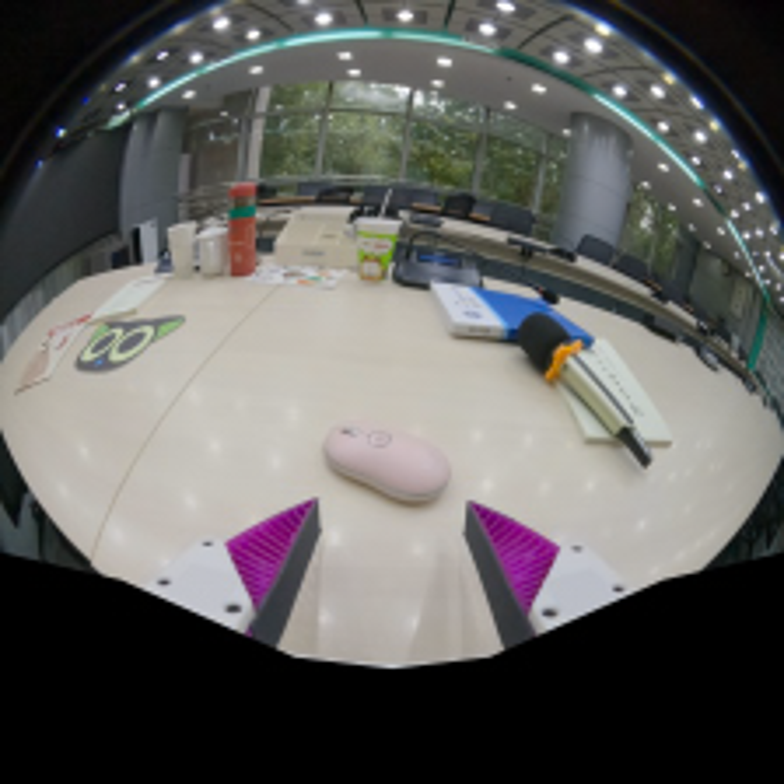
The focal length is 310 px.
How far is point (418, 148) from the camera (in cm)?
387.1
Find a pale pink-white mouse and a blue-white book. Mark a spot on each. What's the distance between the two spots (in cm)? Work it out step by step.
Pale pink-white mouse: at (386, 463), depth ≈ 22.9 cm
Blue-white book: at (467, 309), depth ≈ 49.7 cm
Gap in the image plane ≈ 23.3 cm
Depth gap = 49.7 − 22.9 = 26.8 cm
Distance = √(gap in the image plane² + depth gap²) = √(23.3² + 26.8²) = 35.5 cm
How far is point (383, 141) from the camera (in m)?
3.742
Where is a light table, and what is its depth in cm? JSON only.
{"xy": [246, 386], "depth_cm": 31.5}
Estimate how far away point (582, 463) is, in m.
0.282
